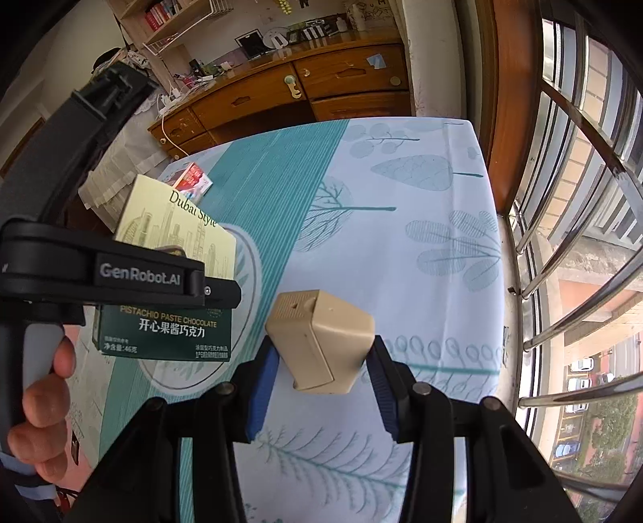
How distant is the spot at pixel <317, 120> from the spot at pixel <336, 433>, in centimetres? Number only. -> 87.4
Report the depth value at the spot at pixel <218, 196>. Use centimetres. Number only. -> 31.1
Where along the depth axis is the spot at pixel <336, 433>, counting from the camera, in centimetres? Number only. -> 14.0
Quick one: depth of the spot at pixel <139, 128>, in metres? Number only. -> 0.841
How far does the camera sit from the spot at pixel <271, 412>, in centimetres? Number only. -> 15.9
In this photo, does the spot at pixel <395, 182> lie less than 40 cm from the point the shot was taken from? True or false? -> True.
